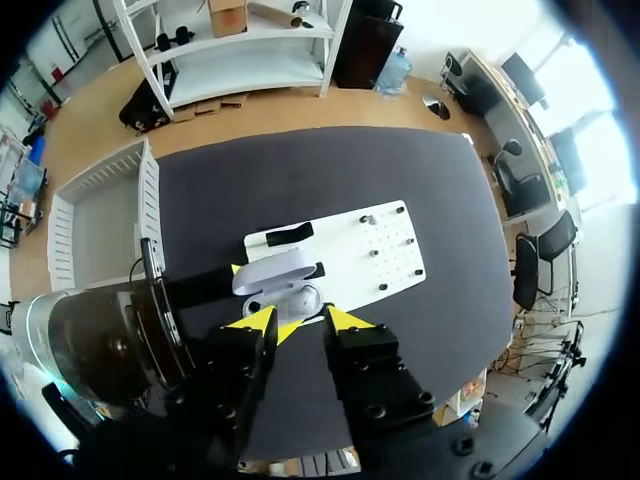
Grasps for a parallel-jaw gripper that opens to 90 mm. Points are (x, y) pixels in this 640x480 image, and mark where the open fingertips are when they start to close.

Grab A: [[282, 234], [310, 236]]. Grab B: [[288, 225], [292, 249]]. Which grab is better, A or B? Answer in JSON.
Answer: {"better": "B", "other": "finger_hits_object"}

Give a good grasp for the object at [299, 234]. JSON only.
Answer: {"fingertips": [[285, 224], [292, 251]]}

